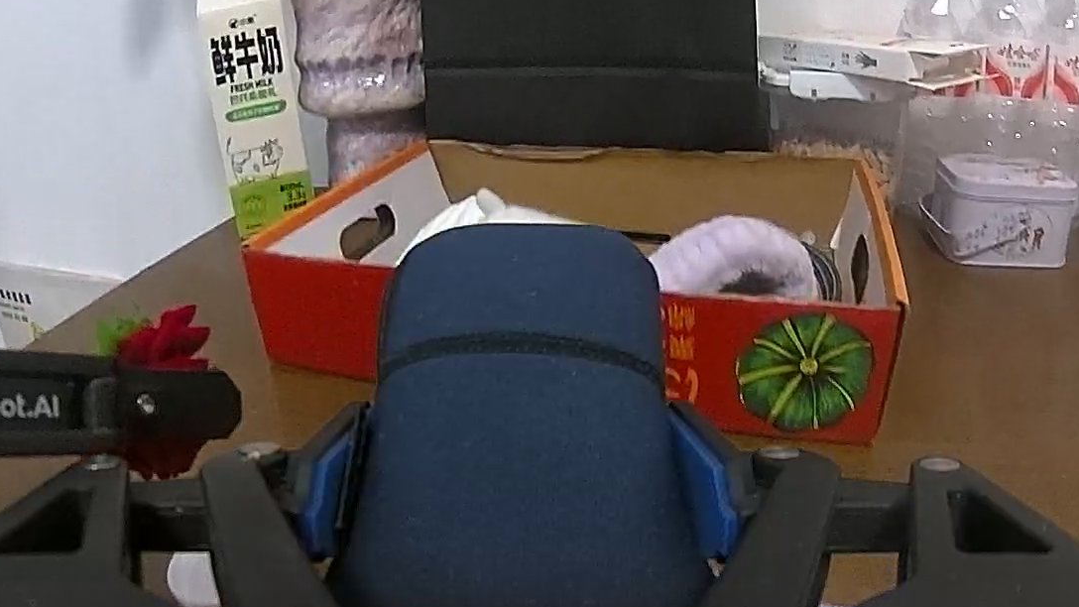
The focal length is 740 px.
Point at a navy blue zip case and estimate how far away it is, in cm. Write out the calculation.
Position in the image: (524, 371)
Edges: (369, 423), (669, 423)
Size in the image = 669 - 369 = 300 px
True size ≈ 5.3 cm
Depth = focal length × true size / size in the image = 740 × 5.3 / 300 = 13.1 cm
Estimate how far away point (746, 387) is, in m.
0.302
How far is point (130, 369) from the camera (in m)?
0.133
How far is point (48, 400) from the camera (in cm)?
11.2
